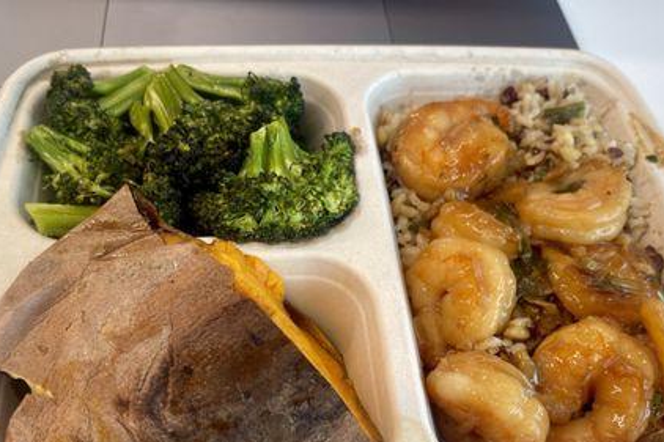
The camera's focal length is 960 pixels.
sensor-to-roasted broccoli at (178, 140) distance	0.33m
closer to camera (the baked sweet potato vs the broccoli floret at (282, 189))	The baked sweet potato
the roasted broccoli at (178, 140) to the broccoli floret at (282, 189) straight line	0.04m
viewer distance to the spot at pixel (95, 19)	0.44m
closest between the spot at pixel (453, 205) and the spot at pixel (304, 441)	The spot at pixel (304, 441)
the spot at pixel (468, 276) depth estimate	0.32m
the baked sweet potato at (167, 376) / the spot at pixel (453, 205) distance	0.13m
